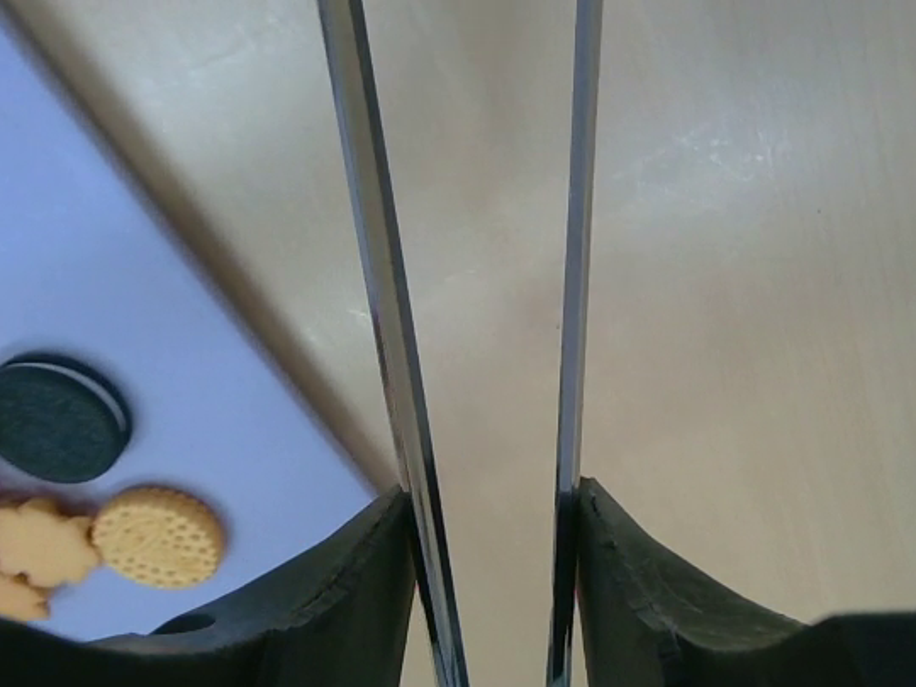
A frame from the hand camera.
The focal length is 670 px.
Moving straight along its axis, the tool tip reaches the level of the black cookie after fifty-six millimetres.
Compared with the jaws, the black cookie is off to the left.
